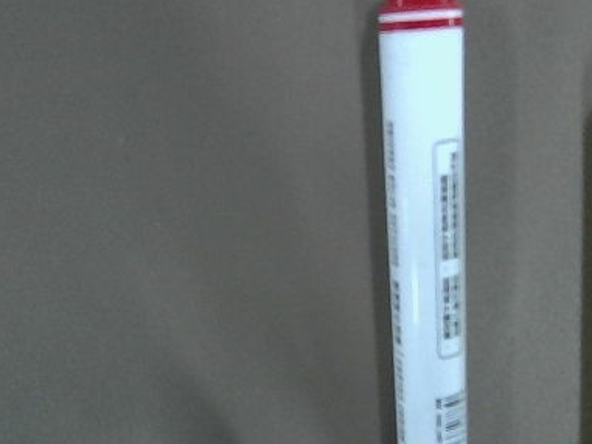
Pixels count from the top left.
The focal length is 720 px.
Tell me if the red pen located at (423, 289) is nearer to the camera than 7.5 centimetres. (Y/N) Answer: N
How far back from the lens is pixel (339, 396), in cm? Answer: From the viewpoint of this photo, pixel (339, 396) is 16.8 centimetres away.
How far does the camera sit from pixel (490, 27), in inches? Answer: Relative to the camera, pixel (490, 27) sits at a depth of 5.6 inches.
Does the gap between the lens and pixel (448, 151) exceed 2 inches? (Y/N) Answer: Y
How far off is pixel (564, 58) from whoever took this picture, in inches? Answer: The range from the camera to pixel (564, 58) is 5.6 inches.
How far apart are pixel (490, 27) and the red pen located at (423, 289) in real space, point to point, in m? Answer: Going straight from pixel (490, 27) to the red pen located at (423, 289) covers 0.054 metres.
